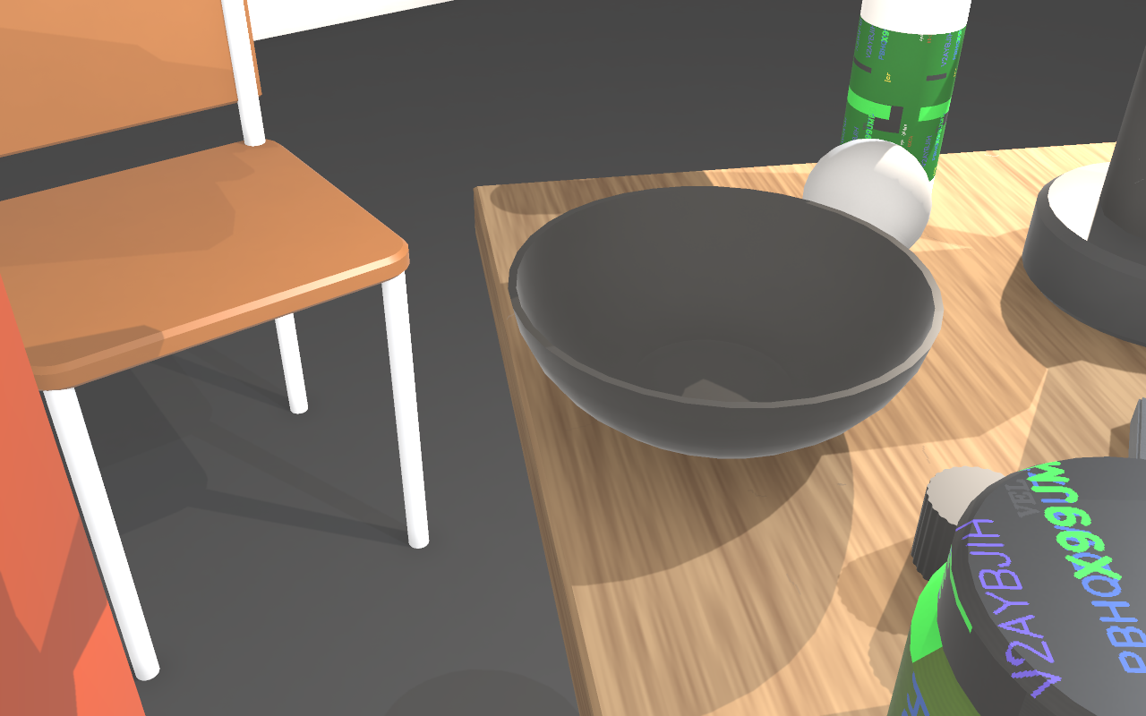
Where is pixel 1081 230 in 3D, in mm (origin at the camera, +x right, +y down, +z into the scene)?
(213, -54, 466)

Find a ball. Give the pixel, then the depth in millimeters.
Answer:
(874, 187), 473 millimeters

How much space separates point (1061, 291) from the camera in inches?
18.59

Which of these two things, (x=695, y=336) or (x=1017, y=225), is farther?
(x=1017, y=225)

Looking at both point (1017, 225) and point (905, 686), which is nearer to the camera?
point (905, 686)

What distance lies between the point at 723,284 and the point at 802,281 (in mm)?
33

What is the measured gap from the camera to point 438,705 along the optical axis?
1.312 metres

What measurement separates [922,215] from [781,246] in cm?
7.1

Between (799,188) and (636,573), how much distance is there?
29.4 cm

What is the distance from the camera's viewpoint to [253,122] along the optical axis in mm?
1501

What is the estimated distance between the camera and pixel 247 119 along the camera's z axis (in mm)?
1497

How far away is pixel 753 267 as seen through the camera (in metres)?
0.463

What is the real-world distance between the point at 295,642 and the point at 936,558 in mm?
1184

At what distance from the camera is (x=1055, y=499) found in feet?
0.567

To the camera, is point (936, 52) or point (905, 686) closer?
point (905, 686)

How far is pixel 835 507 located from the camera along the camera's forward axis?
0.374 meters

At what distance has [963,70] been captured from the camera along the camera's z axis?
10.178 ft

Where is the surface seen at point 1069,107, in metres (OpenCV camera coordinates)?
(1.287, -0.649, 2.877)
